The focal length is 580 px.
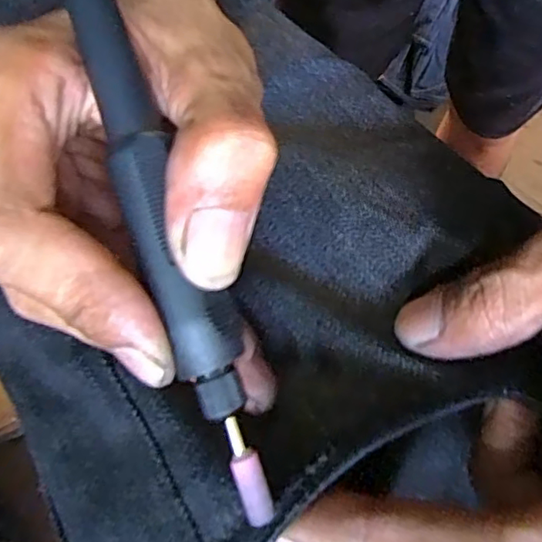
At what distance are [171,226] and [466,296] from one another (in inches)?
3.11

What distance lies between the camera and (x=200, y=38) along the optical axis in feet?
0.508

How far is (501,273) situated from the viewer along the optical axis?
0.146m

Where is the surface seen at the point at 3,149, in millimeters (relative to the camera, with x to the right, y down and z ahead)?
(-58, -28, 128)

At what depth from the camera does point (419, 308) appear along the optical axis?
0.170 m

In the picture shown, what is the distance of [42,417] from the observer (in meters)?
0.196

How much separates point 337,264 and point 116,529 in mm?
93

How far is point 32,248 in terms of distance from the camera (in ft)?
0.412

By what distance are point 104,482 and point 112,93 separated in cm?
10.5

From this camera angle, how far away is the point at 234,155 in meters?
0.127

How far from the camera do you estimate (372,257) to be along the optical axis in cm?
18.7

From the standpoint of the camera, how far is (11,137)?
12.9cm

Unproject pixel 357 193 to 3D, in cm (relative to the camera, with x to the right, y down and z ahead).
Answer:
(2.9, -2.7, 19.2)

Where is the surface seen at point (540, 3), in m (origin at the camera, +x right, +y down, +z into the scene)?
(0.240, -0.238, 0.460)

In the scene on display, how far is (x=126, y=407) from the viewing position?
0.580ft
